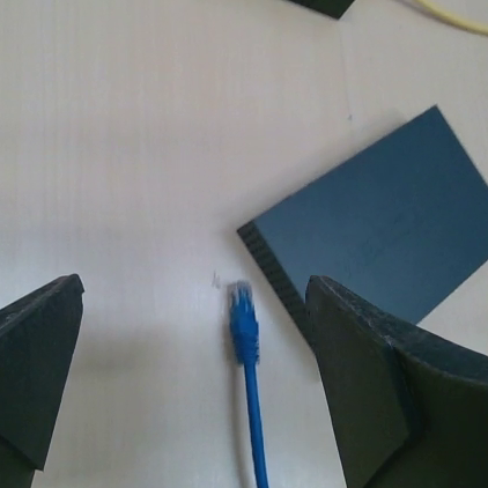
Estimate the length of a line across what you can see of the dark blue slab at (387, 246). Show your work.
Actual size ≈ 9.7 cm
Endpoints: (336, 167), (429, 311)
Size in the image = √((429 − 336)² + (311 − 167)²) = 171 px
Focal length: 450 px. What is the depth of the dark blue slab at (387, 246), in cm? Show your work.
Distance = focal length × actual size ÷ size in the image = 450 × 9.7 ÷ 171 = 25.5 cm
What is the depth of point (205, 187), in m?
0.257
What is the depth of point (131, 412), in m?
0.219
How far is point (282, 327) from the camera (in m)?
0.252
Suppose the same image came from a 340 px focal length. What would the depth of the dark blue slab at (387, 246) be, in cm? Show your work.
Distance = focal length × actual size ÷ size in the image = 340 × 9.7 ÷ 171 = 19.3 cm
